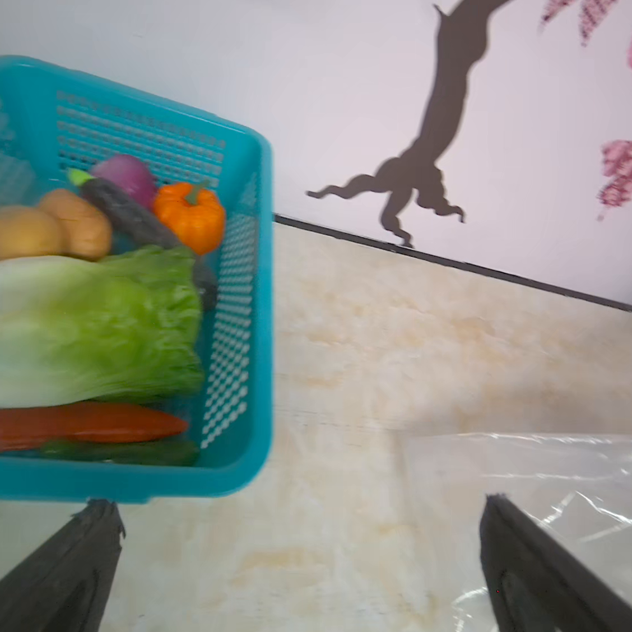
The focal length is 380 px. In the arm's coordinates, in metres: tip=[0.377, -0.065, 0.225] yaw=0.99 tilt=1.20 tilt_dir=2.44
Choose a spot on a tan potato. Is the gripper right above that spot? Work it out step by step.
Tan potato: pixel (15, 231)
Spot straight below the gripper: (191, 607)
Gap right in the image ≈ -0.168 m
Gap up in the image ≈ 0.194 m
Image right, in the arm's axes = (cos(yaw), sin(yaw)) = (cos(0.99), sin(0.99)) = (0.549, 0.836)
Image up, in the arm's axes = (-sin(yaw), cos(yaw)) = (-0.836, 0.549)
Move = gap right · image right + gap up · image up = -0.168 · (0.549, 0.836) + 0.194 · (-0.836, 0.549) = (-0.254, -0.034) m
Goal = tip + move = (0.377, -0.065) + (-0.254, -0.034) = (0.123, -0.099) m
Length of the move = √((-0.254)² + (-0.034)²) = 0.256 m
Lined up (within 0.02 m)? 0.256 ≥ 0.02, so no
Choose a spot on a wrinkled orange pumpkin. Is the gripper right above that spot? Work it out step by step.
Wrinkled orange pumpkin: pixel (186, 207)
Spot straight below the gripper: (191, 607)
Gap right in the image ≈ -0.064 m
Gap up in the image ≈ 0.312 m
Image right, in the arm's axes = (cos(yaw), sin(yaw)) = (cos(0.99), sin(0.99)) = (0.549, 0.836)
Image up, in the arm's axes = (-sin(yaw), cos(yaw)) = (-0.836, 0.549)
Move = gap right · image right + gap up · image up = -0.064 · (0.549, 0.836) + 0.312 · (-0.836, 0.549) = (-0.296, 0.118) m
Goal = tip + move = (0.377, -0.065) + (-0.296, 0.118) = (0.081, 0.053) m
Length of the move = √((-0.296)² + 0.118²) = 0.319 m
Lined up (within 0.02 m)? 0.319 ≥ 0.02, so no
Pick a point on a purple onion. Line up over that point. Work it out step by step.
Purple onion: pixel (123, 170)
Spot straight below the gripper: (191, 607)
Gap right in the image ≈ -0.128 m
Gap up in the image ≈ 0.318 m
Image right, in the arm's axes = (cos(yaw), sin(yaw)) = (cos(0.99), sin(0.99)) = (0.549, 0.836)
Image up, in the arm's axes = (-sin(yaw), cos(yaw)) = (-0.836, 0.549)
Move = gap right · image right + gap up · image up = -0.128 · (0.549, 0.836) + 0.318 · (-0.836, 0.549) = (-0.336, 0.068) m
Goal = tip + move = (0.377, -0.065) + (-0.336, 0.068) = (0.041, 0.003) m
Length of the move = √((-0.336)² + 0.068²) = 0.343 m
Already lined up (within 0.02 m)? 0.343 ≥ 0.02, so no
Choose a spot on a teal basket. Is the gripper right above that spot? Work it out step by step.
Teal basket: pixel (29, 119)
Spot straight below the gripper: (191, 607)
Gap right in the image ≈ -0.228 m
Gap up in the image ≈ 0.359 m
Image right, in the arm's axes = (cos(yaw), sin(yaw)) = (cos(0.99), sin(0.99)) = (0.549, 0.836)
Image up, in the arm's axes = (-sin(yaw), cos(yaw)) = (-0.836, 0.549)
Move = gap right · image right + gap up · image up = -0.228 · (0.549, 0.836) + 0.359 · (-0.836, 0.549) = (-0.425, 0.006) m
Goal = tip + move = (0.377, -0.065) + (-0.425, 0.006) = (-0.048, -0.059) m
Length of the move = √((-0.425)² + 0.006²) = 0.425 m
Lined up (within 0.02 m)? 0.425 ≥ 0.02, so no
